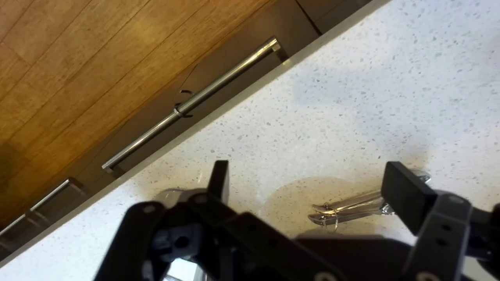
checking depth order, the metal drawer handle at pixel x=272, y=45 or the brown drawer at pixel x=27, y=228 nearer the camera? The metal drawer handle.
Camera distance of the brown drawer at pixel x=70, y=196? 0.685 m.
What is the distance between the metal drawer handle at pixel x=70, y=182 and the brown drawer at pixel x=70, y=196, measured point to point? 0.036 m.
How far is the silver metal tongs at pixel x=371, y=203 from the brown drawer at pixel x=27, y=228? 0.839 m.
